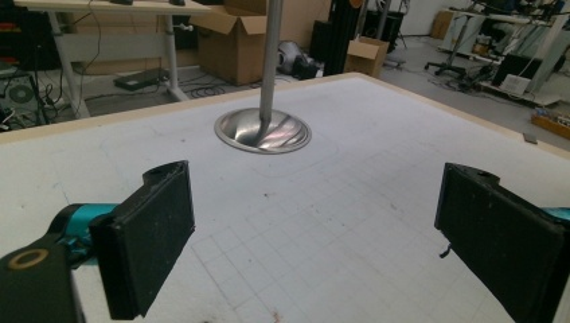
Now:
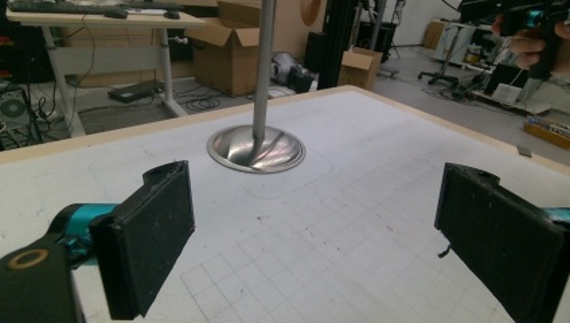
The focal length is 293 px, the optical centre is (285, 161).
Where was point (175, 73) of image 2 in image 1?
[180, 61]
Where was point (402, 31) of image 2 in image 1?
[410, 21]
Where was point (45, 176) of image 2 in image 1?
[58, 153]
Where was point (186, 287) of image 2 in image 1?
[196, 255]
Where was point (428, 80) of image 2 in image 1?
[434, 70]
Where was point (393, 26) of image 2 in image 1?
[400, 15]
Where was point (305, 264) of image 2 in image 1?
[311, 238]
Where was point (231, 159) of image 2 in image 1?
[238, 139]
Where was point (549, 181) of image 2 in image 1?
[553, 166]
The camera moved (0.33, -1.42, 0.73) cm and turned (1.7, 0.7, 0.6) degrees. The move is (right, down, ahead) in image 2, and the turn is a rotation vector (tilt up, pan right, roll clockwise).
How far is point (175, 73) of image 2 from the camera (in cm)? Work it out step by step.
Match in image 1: (180, 61)
Lens distortion: small
Without the rotation = (180, 61) rotated by (-1.7, -0.7, -0.6) degrees = (176, 71)
Parallax in y = 71 − 73 = -2 px, too small to triangulate
Estimated depth ≈ 248.8 cm
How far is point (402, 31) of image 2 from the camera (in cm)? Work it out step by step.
Match in image 1: (410, 21)
Lens distortion: small
Without the rotation = (410, 21) rotated by (-1.7, -0.7, -0.6) degrees = (403, 31)
Parallax in x = 403 − 402 = 1 px, too small to triangulate
Estimated depth ≈ 449.3 cm
